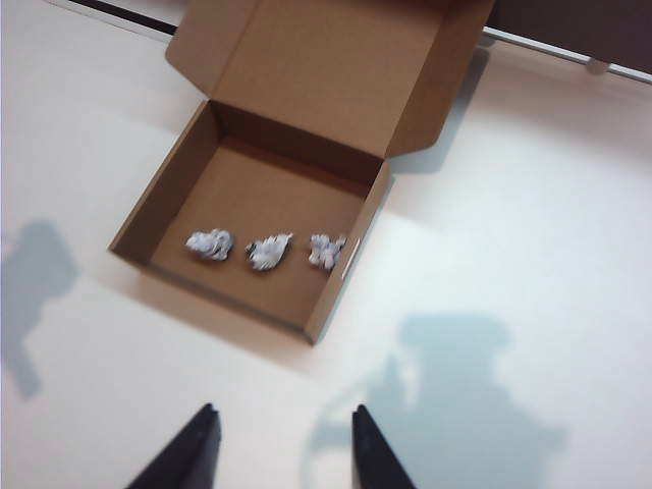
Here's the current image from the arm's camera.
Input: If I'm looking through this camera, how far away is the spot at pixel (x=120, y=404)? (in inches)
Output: 17.3 inches
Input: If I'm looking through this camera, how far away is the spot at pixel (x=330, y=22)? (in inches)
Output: 18.3 inches
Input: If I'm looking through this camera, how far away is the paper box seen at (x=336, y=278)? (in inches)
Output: 15.6 inches
